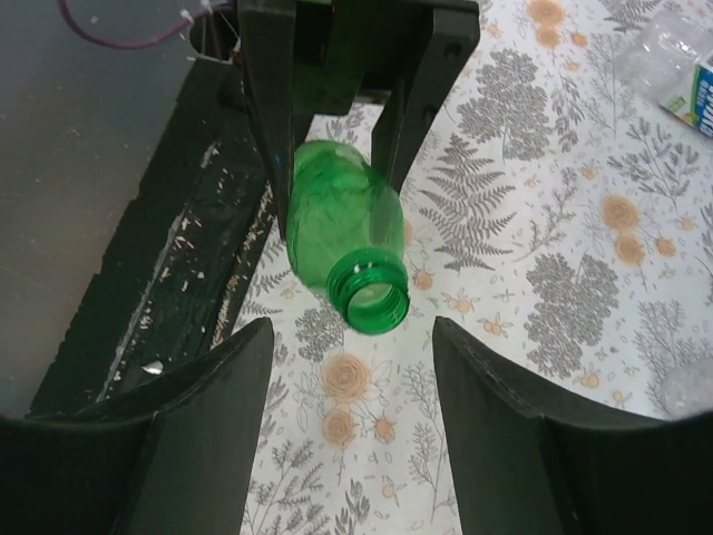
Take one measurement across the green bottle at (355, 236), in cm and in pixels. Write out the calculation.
True size ≈ 5.3 cm
Edges: (286, 242), (403, 233)
Apparent size = √((403 − 286)² + (242 − 233)²) = 117 px
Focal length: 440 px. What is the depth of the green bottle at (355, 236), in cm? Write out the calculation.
Depth = focal length × true size / apparent size = 440 × 5.3 / 117 = 19.9 cm
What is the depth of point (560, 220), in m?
0.44
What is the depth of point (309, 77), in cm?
22.4
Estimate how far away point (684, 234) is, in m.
0.44
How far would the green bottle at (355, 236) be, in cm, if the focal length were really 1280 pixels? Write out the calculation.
Depth = focal length × true size / apparent size = 1280 × 5.3 / 117 = 58.0 cm
